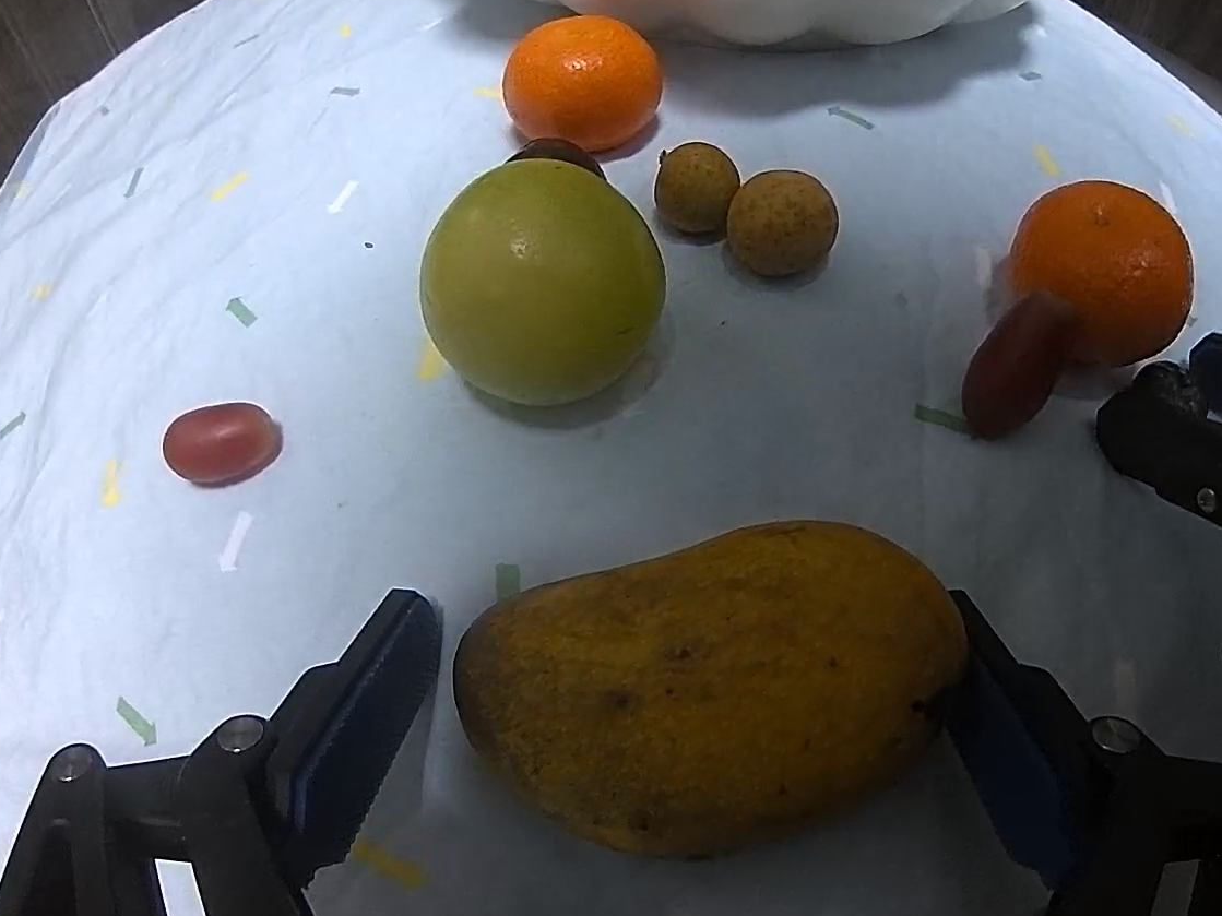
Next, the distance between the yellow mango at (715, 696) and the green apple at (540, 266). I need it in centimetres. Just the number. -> 7.3
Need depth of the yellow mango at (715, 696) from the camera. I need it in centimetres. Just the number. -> 8.0
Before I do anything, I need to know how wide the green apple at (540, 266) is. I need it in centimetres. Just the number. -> 4.4
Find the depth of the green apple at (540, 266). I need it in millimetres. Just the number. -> 110
